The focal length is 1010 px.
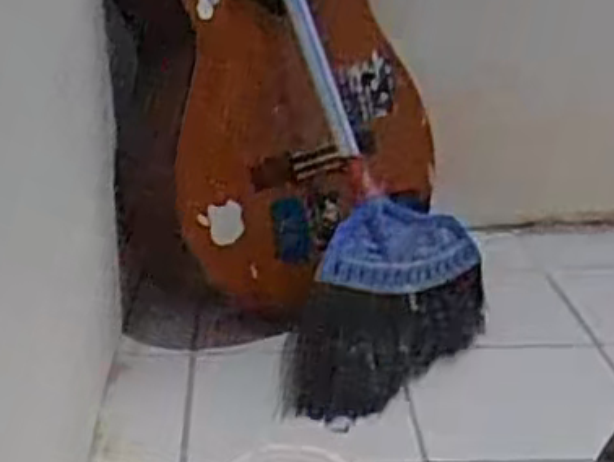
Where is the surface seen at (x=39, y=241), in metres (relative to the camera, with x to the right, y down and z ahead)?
(-0.251, 0.009, 0.926)

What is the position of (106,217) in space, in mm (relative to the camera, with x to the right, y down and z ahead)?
(-195, -14, 965)

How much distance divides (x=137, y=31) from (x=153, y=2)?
47 millimetres

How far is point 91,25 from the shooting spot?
0.981m

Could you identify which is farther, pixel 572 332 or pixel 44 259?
pixel 572 332

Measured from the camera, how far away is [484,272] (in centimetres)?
109.8

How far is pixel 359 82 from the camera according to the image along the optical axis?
1.087m

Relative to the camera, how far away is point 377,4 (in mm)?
1134

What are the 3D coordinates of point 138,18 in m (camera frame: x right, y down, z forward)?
(-0.169, -0.212, 1.008)

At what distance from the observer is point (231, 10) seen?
0.970 metres

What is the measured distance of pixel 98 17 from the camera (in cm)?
98.6

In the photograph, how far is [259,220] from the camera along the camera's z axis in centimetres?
104.2

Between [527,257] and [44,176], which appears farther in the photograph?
[527,257]

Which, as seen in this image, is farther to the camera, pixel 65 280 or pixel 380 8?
pixel 380 8

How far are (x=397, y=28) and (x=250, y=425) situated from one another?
49.6 cm

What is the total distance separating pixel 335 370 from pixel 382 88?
0.323 metres

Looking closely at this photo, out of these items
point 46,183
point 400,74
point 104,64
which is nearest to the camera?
point 46,183

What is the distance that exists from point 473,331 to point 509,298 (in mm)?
71

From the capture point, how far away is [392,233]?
1.016m

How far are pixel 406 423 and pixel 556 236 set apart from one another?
40.6 cm

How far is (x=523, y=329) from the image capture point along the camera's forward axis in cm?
103.3

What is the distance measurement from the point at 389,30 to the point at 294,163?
0.256 m

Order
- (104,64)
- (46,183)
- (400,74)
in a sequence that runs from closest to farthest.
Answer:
(46,183) < (104,64) < (400,74)
